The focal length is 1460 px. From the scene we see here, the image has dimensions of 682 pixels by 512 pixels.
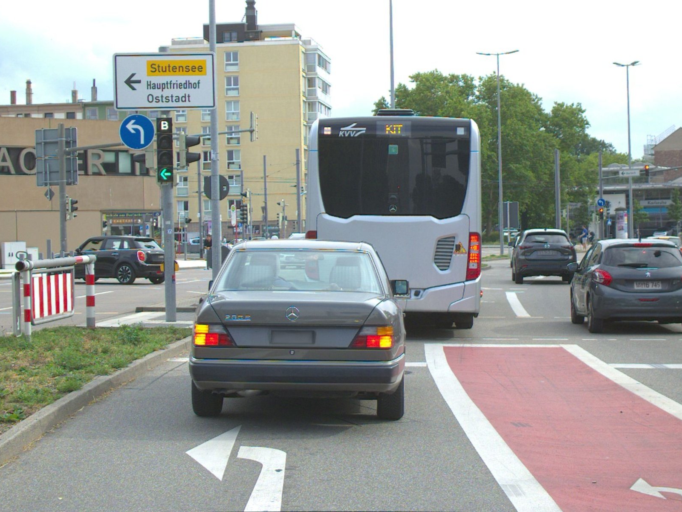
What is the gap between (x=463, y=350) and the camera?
743 inches

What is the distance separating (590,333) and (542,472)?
43.3ft

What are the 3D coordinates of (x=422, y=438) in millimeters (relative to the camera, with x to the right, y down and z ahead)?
(602, 1342, 10846)

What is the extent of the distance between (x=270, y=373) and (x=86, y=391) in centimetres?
272

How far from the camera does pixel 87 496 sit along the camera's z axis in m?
8.40

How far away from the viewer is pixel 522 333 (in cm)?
2257

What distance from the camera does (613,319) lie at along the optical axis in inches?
864

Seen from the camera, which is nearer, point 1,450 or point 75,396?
point 1,450

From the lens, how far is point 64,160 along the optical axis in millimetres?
60747

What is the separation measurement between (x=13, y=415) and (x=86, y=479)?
2.35 metres

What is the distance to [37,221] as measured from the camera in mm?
73131

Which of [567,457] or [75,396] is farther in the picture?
[75,396]

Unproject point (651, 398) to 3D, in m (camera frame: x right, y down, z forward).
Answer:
(2.89, 1.32, 13.64)

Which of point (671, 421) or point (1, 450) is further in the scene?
point (671, 421)

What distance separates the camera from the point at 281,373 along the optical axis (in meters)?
10.4

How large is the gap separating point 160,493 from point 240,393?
6.53ft

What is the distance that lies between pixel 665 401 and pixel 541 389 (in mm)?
1384

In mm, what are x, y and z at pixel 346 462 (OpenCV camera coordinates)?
(39, 1368, 9755)

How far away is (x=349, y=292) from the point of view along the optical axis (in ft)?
36.7

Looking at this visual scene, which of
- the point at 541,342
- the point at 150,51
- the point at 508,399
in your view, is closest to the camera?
the point at 508,399

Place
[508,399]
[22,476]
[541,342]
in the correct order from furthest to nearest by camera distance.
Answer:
1. [541,342]
2. [508,399]
3. [22,476]

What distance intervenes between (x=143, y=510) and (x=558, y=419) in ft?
16.7

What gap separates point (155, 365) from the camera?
1535 centimetres
